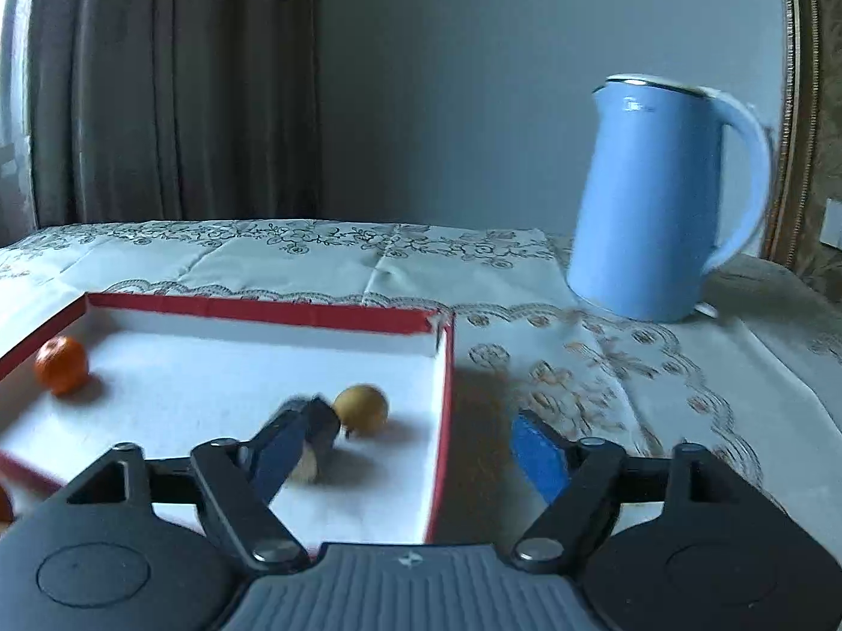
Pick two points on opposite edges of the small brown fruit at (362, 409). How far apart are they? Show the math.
Physical span ≈ 2.8 cm
Opposite edges: (352, 386), (374, 434)
Apparent span = √((374 - 352)² + (434 - 386)²) = 53 px
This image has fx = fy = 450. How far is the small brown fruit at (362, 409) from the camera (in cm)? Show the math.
Distance = focal length × physical span / apparent span = 450 × 2.8 / 53 = 23.8 cm
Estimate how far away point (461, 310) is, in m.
0.394
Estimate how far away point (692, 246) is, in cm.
35.5
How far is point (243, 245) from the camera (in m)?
0.517
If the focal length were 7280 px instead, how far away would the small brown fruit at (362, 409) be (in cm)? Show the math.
Distance = focal length × physical span / apparent span = 7280 × 2.8 / 53 = 384.6 cm
